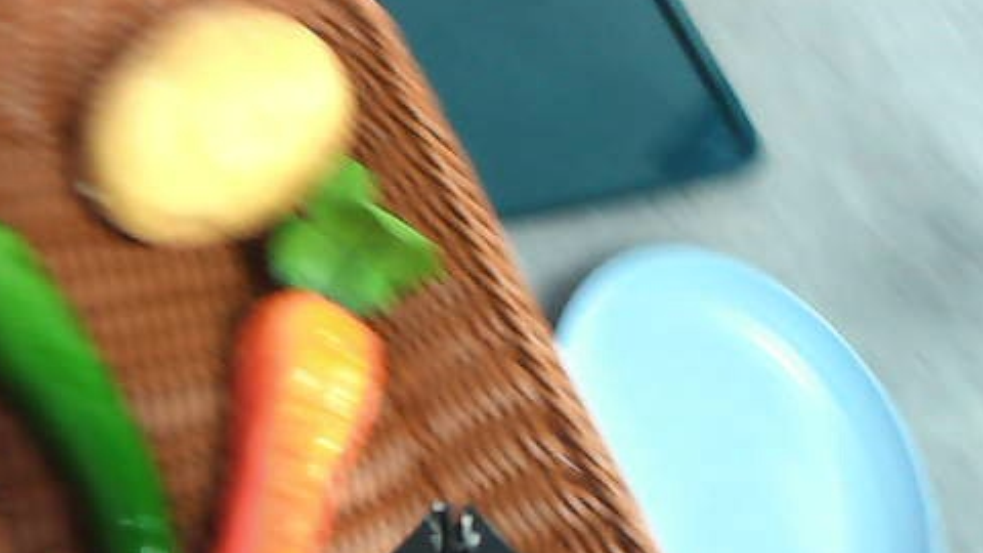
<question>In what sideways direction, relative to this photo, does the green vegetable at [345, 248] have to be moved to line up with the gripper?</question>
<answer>Right</answer>
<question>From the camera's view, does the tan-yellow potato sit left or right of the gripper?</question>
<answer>Left</answer>
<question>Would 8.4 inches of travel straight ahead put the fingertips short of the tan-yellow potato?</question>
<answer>No</answer>
